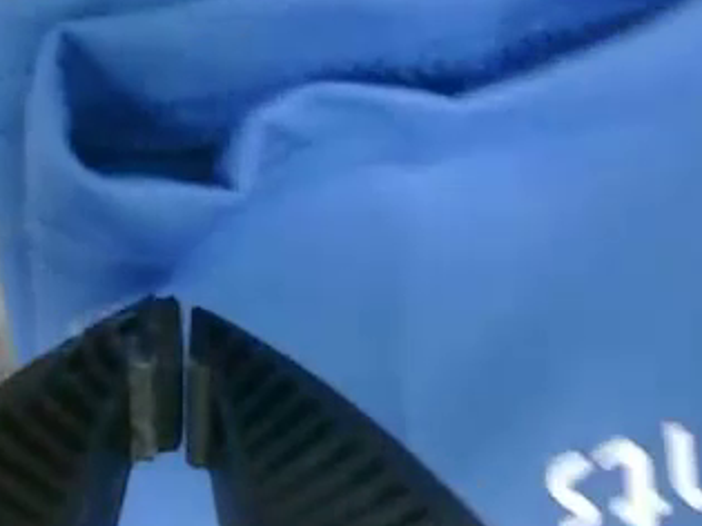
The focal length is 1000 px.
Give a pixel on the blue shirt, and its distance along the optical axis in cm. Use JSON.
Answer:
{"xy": [518, 304], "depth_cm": 15.2}

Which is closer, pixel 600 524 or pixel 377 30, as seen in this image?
pixel 377 30

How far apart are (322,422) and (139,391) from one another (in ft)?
0.076

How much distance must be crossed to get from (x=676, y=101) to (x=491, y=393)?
0.168ft

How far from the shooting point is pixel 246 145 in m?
0.133

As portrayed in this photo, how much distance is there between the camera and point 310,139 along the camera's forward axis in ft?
0.445

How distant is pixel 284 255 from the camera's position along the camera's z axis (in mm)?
145

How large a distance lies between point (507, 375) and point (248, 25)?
6.7cm

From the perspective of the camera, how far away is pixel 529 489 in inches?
6.51

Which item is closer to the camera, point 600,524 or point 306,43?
point 306,43

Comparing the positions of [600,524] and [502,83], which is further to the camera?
[600,524]

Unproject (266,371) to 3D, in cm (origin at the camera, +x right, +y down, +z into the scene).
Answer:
(-1.0, 1.3, 12.1)

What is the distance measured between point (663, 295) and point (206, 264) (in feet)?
0.218

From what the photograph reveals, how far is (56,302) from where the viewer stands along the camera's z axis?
0.148m

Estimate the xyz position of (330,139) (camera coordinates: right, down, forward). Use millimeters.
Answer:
(-3, -17, 136)

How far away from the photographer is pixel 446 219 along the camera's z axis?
0.477ft

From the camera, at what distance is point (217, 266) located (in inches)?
5.68

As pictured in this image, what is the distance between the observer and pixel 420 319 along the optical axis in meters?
0.153
